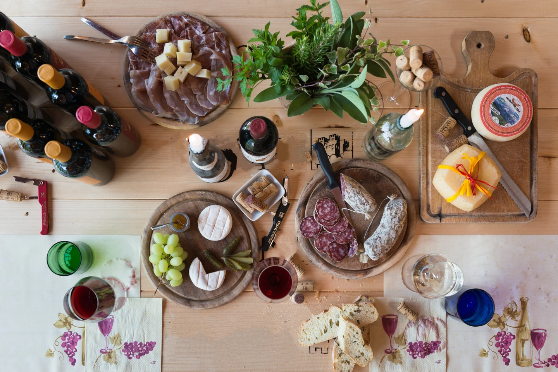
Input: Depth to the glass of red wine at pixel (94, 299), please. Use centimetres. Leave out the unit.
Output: 83.2
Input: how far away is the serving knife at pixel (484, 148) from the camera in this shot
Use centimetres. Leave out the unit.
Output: 86.5
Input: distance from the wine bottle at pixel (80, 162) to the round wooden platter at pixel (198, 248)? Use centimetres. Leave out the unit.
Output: 29.9
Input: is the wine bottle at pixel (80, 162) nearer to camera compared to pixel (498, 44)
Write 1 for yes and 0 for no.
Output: 1
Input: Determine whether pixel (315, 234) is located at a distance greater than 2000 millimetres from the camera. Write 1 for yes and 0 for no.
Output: 0
